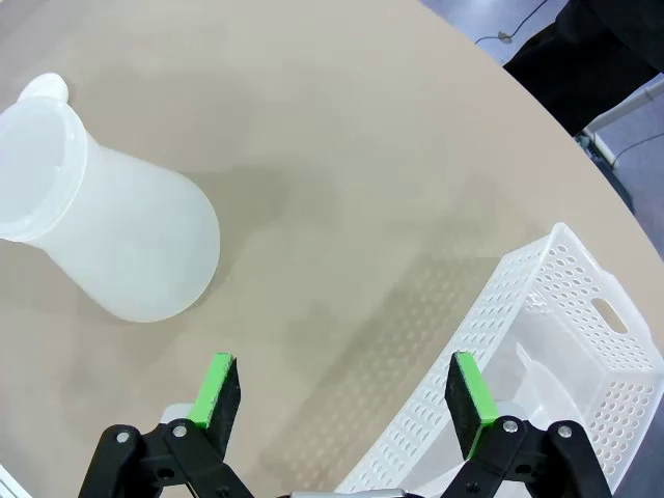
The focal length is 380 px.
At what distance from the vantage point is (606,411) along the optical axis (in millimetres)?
276

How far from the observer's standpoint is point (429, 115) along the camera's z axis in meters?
0.301

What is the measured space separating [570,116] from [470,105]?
0.630 m

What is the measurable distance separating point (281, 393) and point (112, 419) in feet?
0.428

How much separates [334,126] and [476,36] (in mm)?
1633

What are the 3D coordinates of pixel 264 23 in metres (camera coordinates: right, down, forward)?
(-0.064, -0.206, 0.284)

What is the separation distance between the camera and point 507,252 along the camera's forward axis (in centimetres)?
29.8

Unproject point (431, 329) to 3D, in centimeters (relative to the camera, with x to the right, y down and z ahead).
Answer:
(7.2, 5.6, 27.5)

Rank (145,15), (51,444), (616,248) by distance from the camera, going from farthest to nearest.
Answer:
(616,248) → (145,15) → (51,444)

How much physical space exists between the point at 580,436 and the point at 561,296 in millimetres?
239

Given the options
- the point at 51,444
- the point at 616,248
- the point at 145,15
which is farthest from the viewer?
the point at 616,248

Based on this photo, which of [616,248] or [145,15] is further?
[616,248]

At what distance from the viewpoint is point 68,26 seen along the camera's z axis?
25.0cm

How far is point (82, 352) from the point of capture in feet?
0.738

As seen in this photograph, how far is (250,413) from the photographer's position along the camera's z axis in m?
0.243

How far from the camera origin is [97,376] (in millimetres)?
225

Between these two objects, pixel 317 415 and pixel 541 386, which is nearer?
pixel 317 415

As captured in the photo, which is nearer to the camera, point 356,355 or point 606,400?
point 356,355

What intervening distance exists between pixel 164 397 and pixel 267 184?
17.1 cm

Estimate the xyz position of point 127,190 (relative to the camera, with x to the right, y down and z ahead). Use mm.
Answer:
(-82, -26, 130)

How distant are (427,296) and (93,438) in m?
0.280

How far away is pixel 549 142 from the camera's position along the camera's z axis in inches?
12.88

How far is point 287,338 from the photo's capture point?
255mm
